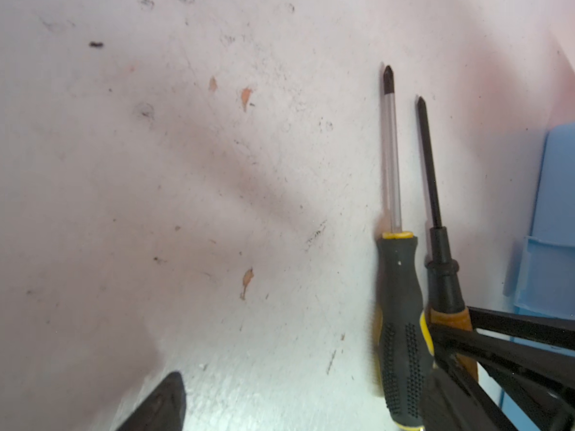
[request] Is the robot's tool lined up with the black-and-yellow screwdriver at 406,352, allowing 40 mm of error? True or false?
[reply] false
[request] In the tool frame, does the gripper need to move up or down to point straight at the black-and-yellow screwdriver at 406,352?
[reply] down
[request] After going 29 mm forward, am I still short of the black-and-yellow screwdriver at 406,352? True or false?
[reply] true
